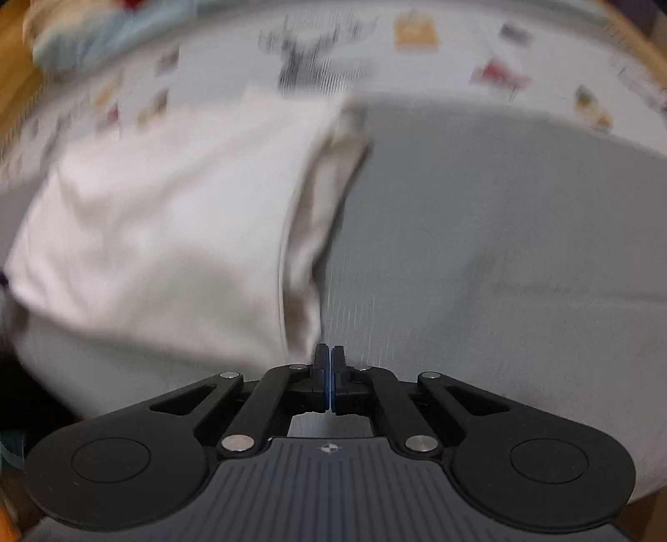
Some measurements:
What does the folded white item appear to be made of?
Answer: It appears to be made of soft fabric.
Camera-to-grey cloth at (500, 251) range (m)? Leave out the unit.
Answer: 0.221
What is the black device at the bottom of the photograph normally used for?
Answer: Gripping and picking up objects
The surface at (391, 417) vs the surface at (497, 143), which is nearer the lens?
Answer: surface at (391, 417)
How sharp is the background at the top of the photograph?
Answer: Somewhat blurred
